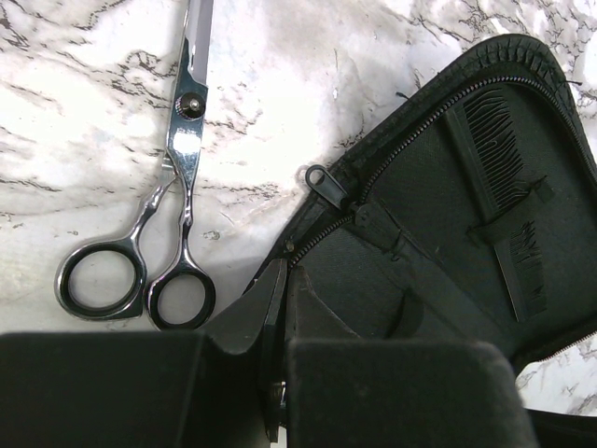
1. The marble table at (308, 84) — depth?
About 0.150 meters
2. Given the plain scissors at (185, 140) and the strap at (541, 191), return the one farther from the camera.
The strap
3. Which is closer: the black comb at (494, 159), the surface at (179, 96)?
The surface at (179, 96)
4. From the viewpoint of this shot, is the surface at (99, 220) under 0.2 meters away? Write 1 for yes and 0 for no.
1
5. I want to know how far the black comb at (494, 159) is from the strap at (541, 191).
About 0.039 meters
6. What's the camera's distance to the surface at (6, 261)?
About 0.106 meters
